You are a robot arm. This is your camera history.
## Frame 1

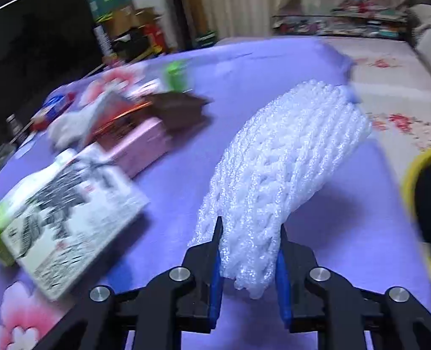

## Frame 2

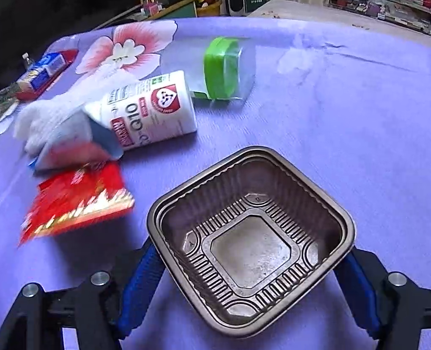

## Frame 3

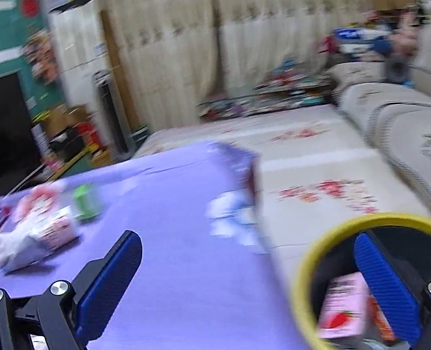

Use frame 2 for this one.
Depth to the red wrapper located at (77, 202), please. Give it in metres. About 0.120 meters
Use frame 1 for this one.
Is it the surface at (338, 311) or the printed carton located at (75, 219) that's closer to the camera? The surface at (338, 311)
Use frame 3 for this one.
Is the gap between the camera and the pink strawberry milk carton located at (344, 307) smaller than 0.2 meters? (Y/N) N
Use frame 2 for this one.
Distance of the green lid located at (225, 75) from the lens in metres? About 0.186 meters
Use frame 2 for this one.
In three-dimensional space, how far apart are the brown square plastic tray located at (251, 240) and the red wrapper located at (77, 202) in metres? About 0.088 meters
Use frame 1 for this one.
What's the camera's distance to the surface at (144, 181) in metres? About 0.259 meters
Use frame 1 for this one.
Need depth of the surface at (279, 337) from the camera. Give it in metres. About 0.132 meters
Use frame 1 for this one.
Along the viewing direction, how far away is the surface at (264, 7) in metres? About 2.289 meters
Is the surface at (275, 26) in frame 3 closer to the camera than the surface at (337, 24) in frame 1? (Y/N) N
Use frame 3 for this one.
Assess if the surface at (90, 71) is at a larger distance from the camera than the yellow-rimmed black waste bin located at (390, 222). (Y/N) Y
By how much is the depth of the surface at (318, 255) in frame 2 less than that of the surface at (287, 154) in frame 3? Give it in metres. 1.469 meters
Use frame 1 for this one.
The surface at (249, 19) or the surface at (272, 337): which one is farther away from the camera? The surface at (249, 19)
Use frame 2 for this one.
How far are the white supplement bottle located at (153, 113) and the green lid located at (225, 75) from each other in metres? About 0.063 meters
